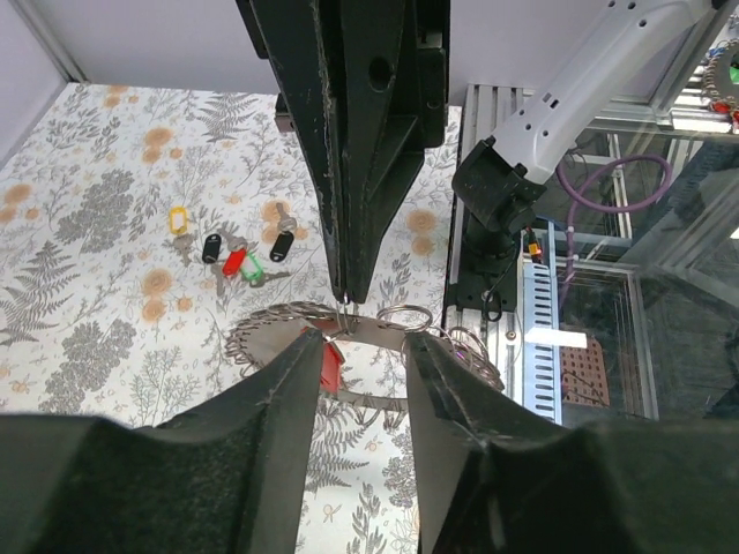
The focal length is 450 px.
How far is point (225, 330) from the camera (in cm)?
53.9
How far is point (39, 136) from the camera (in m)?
0.73
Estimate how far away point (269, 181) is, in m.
0.66
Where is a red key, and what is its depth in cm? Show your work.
Pixel: (237, 256)
Edges: (226, 275), (241, 249)
Apparent span = sqrt((241 - 226)^2 + (275 - 249)^2) = 30 px
Real span: about 4.0 cm
Distance = focal length * real span / apparent span = 450 * 4.0 / 30 = 60.0 cm
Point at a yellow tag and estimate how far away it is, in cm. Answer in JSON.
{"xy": [178, 214], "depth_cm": 63.3}
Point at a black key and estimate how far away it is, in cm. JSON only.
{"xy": [283, 242], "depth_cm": 59.5}
